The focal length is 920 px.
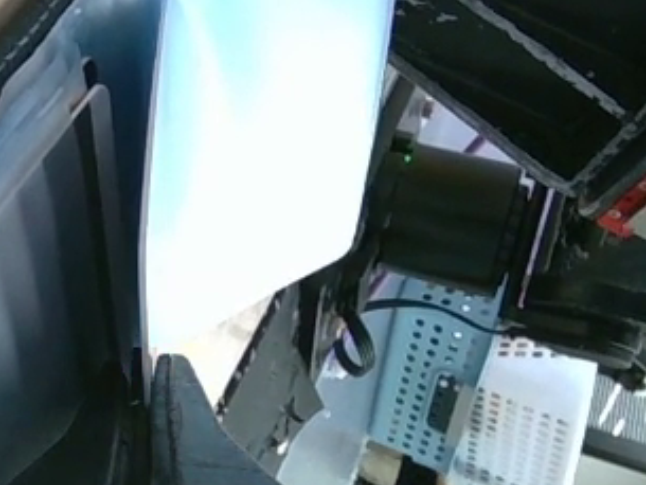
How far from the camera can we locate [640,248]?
393mm

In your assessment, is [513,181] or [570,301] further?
[513,181]

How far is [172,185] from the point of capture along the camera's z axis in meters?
0.152

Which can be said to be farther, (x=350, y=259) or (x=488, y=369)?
(x=488, y=369)

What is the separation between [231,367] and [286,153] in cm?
12.7

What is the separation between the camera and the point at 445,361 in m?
0.815

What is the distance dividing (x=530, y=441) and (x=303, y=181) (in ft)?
2.236

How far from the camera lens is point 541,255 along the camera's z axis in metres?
0.406

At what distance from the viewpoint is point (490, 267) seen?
1.380 feet

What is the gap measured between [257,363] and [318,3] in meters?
0.177

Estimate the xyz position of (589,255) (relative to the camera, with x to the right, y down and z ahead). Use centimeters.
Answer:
(10.4, 0.5, 39.4)

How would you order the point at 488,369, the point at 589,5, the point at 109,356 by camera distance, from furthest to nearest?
the point at 488,369
the point at 589,5
the point at 109,356

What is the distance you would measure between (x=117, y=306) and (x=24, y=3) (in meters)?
0.050

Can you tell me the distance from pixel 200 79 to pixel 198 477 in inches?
3.04

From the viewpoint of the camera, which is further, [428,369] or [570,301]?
[428,369]

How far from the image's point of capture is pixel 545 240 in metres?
0.408

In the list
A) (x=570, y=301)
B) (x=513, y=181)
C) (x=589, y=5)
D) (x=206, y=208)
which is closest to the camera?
(x=206, y=208)

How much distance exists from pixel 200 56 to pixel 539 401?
69.7 centimetres

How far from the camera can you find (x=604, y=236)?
0.393 metres

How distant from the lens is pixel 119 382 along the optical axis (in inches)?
4.97

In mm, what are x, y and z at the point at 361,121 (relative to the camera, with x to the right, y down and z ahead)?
(7, -25, 192)

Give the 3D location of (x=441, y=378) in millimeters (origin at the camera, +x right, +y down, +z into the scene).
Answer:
(99, 118, 828)

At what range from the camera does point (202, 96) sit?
15.3 centimetres
